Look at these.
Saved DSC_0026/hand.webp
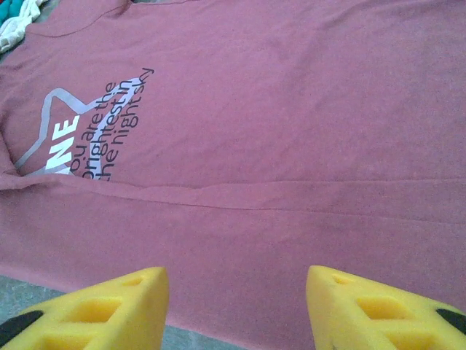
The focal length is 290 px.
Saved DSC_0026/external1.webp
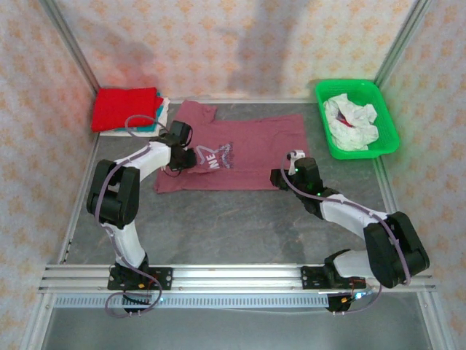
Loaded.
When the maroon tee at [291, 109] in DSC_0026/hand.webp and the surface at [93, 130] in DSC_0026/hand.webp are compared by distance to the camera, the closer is the maroon tee at [291, 109] in DSC_0026/hand.webp.
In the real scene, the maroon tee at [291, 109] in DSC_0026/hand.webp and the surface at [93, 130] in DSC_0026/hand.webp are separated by 7.7 in, point to point.
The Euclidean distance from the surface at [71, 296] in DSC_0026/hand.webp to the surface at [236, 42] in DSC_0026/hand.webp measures 10.3 in.
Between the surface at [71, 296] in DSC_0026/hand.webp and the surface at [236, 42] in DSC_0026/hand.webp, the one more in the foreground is the surface at [71, 296] in DSC_0026/hand.webp.
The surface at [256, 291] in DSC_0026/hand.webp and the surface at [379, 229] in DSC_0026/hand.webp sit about 3.2 in from each other.
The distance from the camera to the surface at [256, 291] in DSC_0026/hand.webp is 6.7 in.
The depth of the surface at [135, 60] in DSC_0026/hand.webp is 12.4 in.
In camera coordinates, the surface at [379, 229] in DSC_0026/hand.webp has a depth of 6.4 in.
